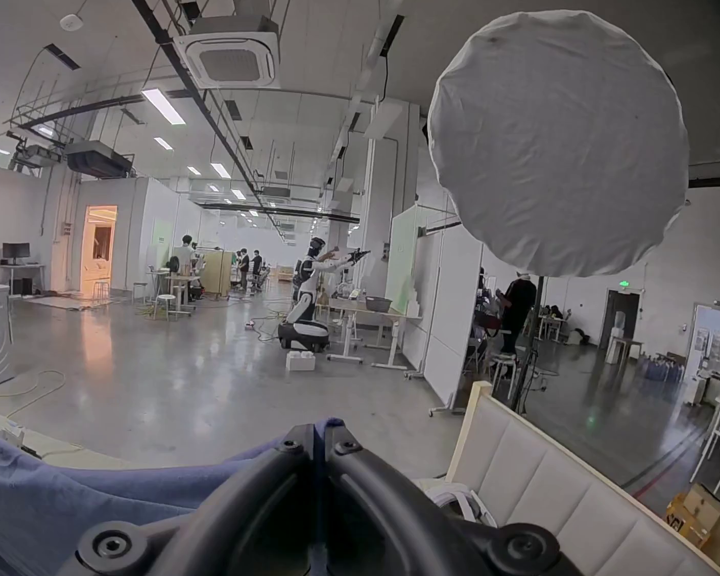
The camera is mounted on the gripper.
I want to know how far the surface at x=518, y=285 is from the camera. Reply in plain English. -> Judging by eye, the surface at x=518, y=285 is 3.57 m from the camera.
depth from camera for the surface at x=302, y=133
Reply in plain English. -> The camera sees the surface at x=302, y=133 at a depth of 6.10 m.
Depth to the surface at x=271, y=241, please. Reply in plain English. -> The depth of the surface at x=271, y=241 is 6.59 m.
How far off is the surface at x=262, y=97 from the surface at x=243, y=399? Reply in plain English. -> Straight-line distance, the surface at x=243, y=399 to the surface at x=262, y=97: 5.99 m.
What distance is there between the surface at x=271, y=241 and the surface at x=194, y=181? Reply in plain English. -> The direct distance between the surface at x=271, y=241 and the surface at x=194, y=181 works out to 2.64 m.
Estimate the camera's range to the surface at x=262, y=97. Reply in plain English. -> From the lens, the surface at x=262, y=97 is about 5.20 m away.
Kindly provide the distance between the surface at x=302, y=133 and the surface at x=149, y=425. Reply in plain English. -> The real-world distance between the surface at x=302, y=133 and the surface at x=149, y=425 is approximately 6.47 m.
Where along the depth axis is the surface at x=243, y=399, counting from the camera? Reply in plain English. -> The range from the camera to the surface at x=243, y=399 is 2.31 m.
